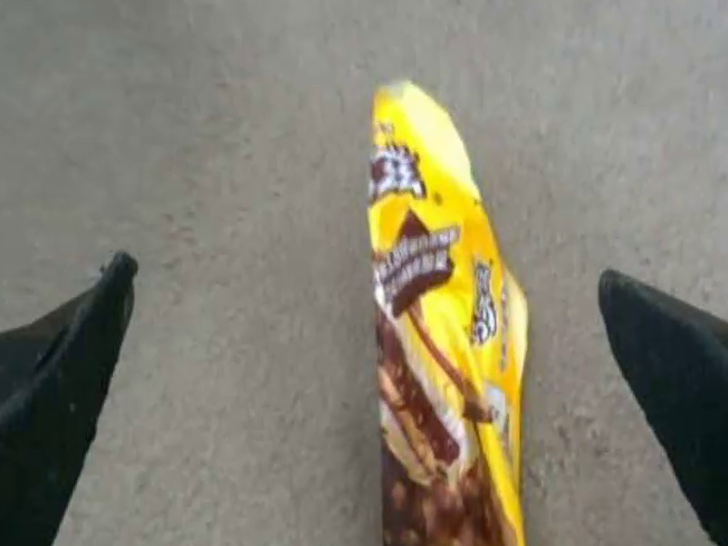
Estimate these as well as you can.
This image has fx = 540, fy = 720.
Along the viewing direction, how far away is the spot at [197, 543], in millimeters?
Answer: The spot at [197, 543] sits about 196 mm away.
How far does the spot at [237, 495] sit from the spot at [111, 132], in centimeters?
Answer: Best guess: 14.1 cm.
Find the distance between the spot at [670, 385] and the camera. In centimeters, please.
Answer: Roughly 10.2 cm from the viewpoint.
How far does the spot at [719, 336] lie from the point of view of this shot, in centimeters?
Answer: Around 9.4 cm.
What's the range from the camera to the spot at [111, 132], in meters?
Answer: 0.249 m from the camera.
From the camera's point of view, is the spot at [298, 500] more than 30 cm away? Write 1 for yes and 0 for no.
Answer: 0
